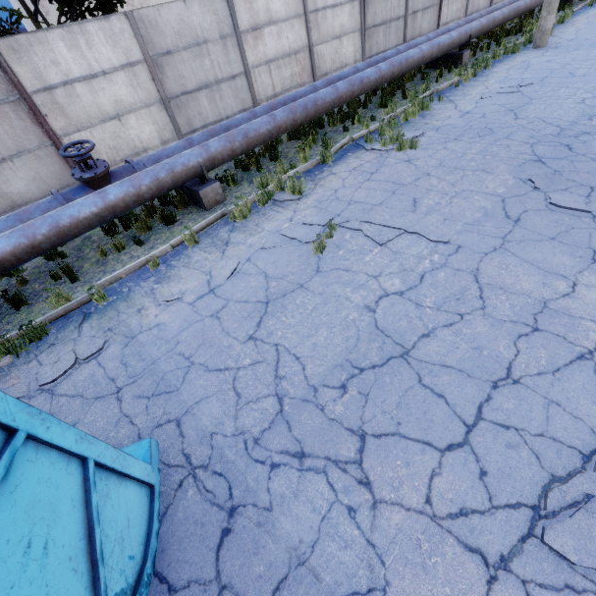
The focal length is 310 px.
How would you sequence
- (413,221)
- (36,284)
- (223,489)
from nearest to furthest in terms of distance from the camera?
(223,489) < (413,221) < (36,284)

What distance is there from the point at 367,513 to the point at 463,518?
2.56 ft

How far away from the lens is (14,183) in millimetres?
7280

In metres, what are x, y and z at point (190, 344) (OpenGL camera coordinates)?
(-1.54, -0.66, -4.58)

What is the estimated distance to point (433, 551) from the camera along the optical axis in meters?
2.51

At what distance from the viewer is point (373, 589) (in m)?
2.43

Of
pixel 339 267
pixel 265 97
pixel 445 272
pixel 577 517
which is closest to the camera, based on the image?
pixel 577 517

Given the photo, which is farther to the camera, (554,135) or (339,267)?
(554,135)

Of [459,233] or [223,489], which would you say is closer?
[223,489]

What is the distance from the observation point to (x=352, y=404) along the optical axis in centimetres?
348

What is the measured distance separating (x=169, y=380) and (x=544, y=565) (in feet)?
13.4

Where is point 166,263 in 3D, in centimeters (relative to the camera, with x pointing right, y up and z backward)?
(-258, 68, -622)

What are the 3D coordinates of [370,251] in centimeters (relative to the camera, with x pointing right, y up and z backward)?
(124, 78, -528)

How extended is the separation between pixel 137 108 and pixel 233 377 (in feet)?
26.4

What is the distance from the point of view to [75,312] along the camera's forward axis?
5.64 metres

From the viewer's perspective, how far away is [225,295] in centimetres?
520

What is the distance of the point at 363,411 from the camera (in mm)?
3396

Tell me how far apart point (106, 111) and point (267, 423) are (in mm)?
8636

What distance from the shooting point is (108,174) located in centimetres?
669

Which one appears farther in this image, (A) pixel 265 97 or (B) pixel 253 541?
(A) pixel 265 97

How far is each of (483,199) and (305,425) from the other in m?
5.18

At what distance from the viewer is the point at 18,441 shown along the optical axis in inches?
75.3

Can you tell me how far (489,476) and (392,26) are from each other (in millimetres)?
16650
